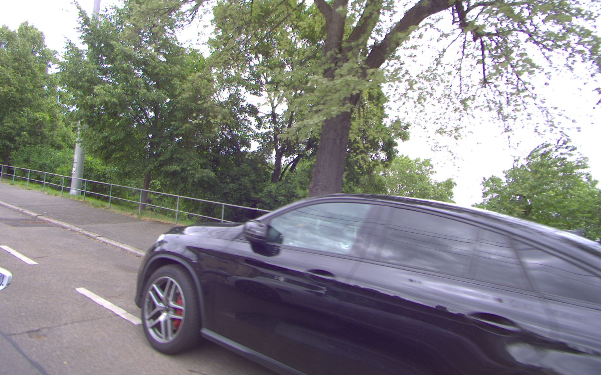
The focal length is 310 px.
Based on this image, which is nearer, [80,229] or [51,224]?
[80,229]

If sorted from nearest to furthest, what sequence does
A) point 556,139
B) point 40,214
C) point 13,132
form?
1. point 556,139
2. point 40,214
3. point 13,132

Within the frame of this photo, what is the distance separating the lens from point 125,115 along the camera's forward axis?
9.74m

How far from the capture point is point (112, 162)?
461 inches

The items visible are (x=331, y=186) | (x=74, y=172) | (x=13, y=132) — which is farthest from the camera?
(x=13, y=132)

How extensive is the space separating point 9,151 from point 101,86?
1640cm

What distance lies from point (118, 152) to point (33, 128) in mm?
13254

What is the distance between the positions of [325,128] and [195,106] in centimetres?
545

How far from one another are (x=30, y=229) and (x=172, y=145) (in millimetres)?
4820

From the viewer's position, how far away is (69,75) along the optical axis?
961 cm

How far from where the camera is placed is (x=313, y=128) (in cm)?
638

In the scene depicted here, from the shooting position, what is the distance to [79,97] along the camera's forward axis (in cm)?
960

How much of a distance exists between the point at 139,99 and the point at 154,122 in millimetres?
2136

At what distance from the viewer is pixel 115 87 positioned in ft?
34.3

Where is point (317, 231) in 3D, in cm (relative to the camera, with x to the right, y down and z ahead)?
(20, 44, 397)

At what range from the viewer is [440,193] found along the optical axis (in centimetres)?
4345

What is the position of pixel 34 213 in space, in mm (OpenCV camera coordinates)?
(-8199, 528, 9462)

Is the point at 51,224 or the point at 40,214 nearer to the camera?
the point at 51,224

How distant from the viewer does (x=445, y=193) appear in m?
43.6

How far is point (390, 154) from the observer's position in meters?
17.9

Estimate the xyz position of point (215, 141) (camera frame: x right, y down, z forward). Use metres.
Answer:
(-4.35, -2.66, 15.55)

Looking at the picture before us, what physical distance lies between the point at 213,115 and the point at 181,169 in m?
2.27

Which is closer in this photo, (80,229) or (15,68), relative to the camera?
(80,229)
